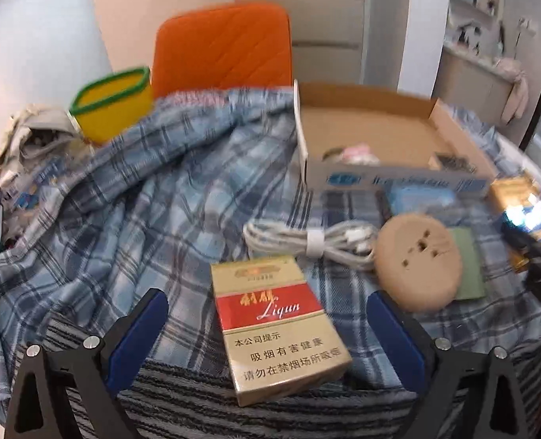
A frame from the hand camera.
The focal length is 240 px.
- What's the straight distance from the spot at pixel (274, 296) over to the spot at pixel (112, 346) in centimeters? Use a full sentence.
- The spot at pixel (274, 296) and the spot at pixel (112, 346) sit about 8.9 cm from each other.
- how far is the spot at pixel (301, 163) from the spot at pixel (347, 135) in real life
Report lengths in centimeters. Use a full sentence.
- The 3D distance between the spot at pixel (347, 135) and the spot at pixel (301, 163) comes to 10.8 cm.
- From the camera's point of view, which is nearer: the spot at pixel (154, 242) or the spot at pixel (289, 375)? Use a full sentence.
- The nearer to the camera, of the spot at pixel (154, 242) and the spot at pixel (289, 375), is the spot at pixel (289, 375).
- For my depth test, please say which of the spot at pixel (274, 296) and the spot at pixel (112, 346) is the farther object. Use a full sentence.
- From the camera's viewpoint, the farther of the spot at pixel (274, 296) and the spot at pixel (112, 346) is the spot at pixel (274, 296).
